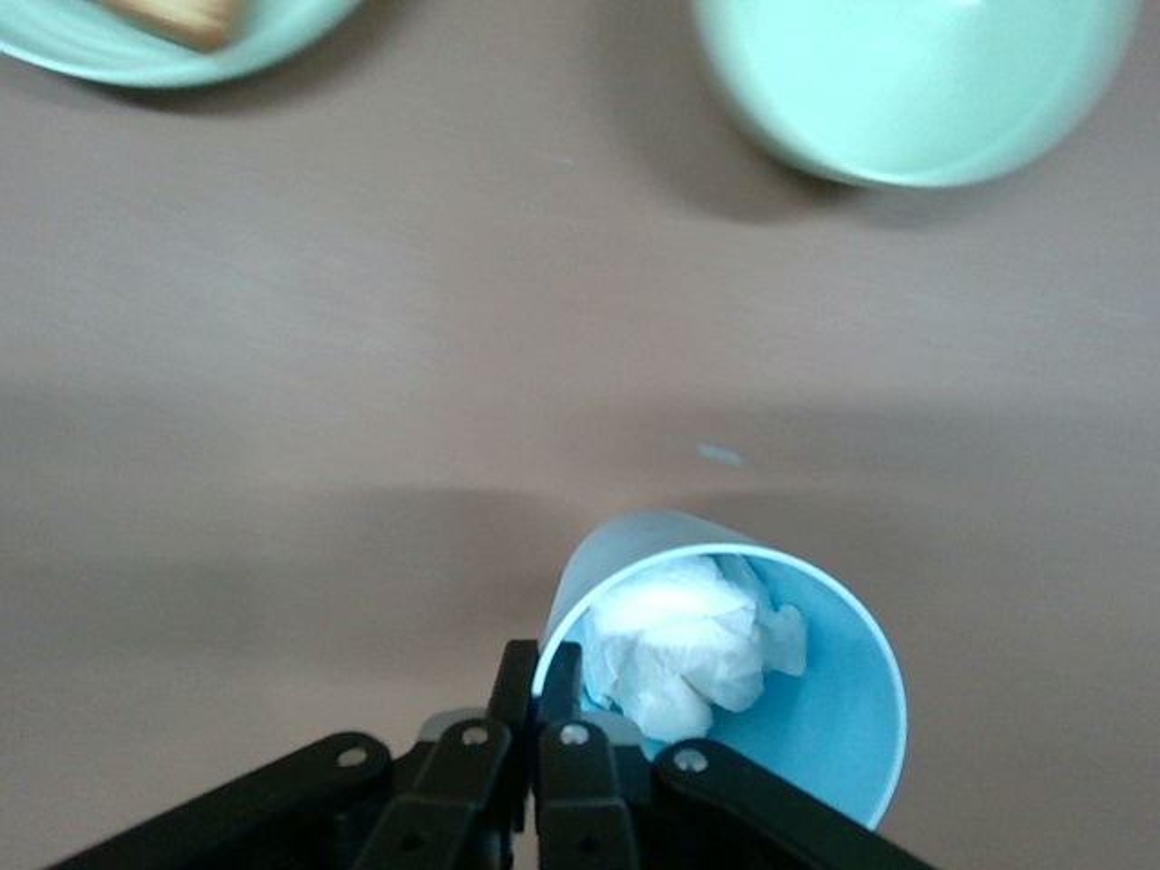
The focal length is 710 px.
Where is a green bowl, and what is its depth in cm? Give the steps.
Pixel: (863, 91)
Endpoints: (722, 93), (1101, 93)
Size in pixels = 1101 − 722 = 379 px
Real size ≈ 14.9 cm
Depth = focal length × real size / size in pixels = 710 × 14.9 / 379 = 27.9 cm
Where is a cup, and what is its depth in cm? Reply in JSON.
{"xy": [827, 725], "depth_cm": 17.3}
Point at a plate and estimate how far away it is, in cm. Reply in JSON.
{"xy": [75, 37], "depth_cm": 23.7}
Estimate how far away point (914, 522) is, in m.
0.291
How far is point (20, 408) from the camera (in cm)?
26.0
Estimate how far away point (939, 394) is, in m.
0.285
